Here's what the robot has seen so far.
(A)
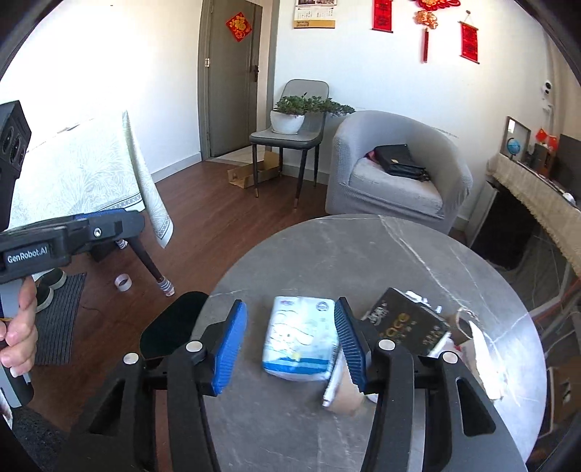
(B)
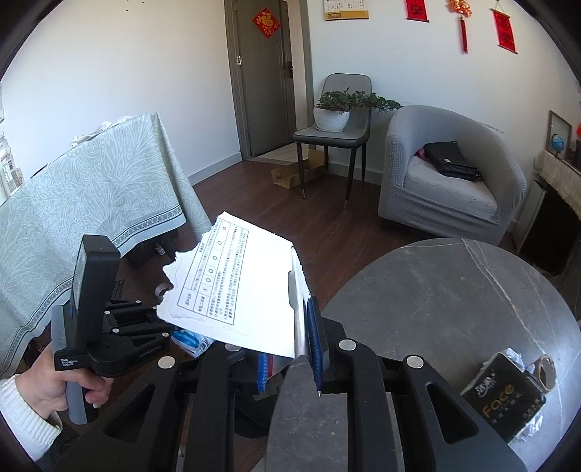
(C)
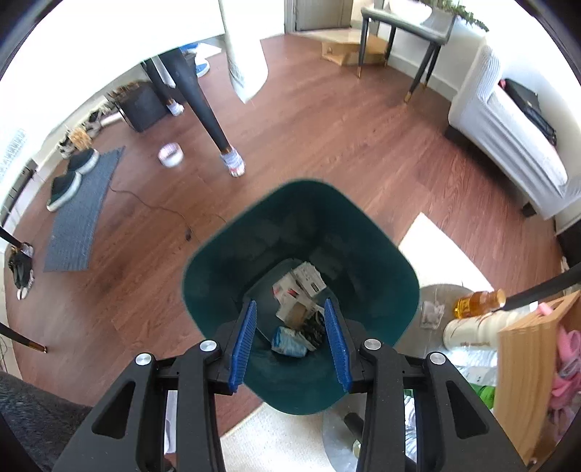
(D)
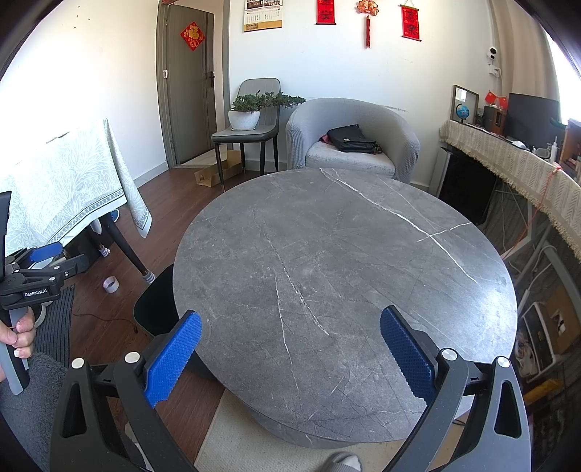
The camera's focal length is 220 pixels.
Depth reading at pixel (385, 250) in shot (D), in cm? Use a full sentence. The distance from the camera to pixel (385, 250) in shot (D) is 25 cm.
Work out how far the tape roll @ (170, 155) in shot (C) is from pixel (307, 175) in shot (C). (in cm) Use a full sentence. Taking depth into account, the tape roll @ (170, 155) in shot (C) and pixel (307, 175) in shot (C) are 47 cm apart.
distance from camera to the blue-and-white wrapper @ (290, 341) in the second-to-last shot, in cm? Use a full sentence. Along the camera's viewing axis, the blue-and-white wrapper @ (290, 341) in the second-to-last shot is 43 cm out.
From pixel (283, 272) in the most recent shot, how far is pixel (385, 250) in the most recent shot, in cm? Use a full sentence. Pixel (385, 250) in the most recent shot lies at a distance from pixel (283, 272) in the most recent shot of about 13 cm.
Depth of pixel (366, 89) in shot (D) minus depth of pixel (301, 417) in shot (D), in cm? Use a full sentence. The depth offset of pixel (366, 89) in shot (D) relative to pixel (301, 417) in shot (D) is 113 cm.
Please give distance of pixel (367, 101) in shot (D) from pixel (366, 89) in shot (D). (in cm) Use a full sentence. Between pixel (367, 101) in shot (D) and pixel (366, 89) in shot (D), the distance is 10 cm.
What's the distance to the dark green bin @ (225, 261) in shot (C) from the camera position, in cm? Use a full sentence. Seen from the camera, the dark green bin @ (225, 261) in shot (C) lies at a depth of 29 cm.
